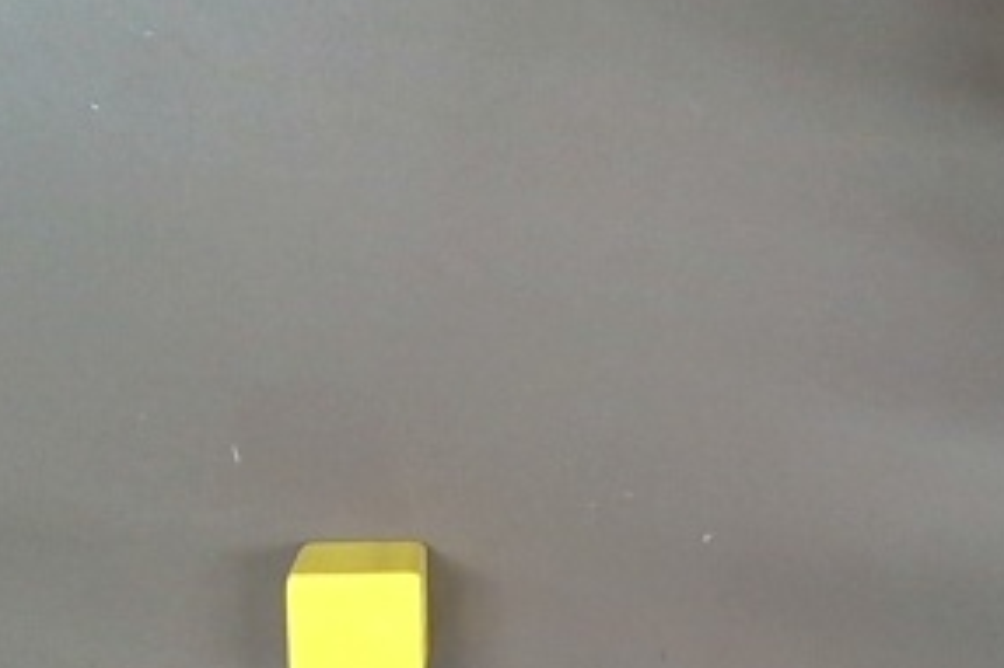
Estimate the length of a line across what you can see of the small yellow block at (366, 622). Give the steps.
Real size ≈ 5.3 cm
Endpoints: (285, 622), (428, 622)
Apparent size = 428 - 285 = 143 px
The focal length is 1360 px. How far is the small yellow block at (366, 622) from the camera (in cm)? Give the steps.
Depth = focal length * real size / apparent size = 1360 * 5.3 / 143 = 50.4 cm
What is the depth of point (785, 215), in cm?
53.2
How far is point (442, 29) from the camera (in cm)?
51.6
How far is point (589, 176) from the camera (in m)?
0.527
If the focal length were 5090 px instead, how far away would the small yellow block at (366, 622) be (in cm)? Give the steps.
Depth = focal length * real size / apparent size = 5090 * 5.3 / 143 = 188.7 cm
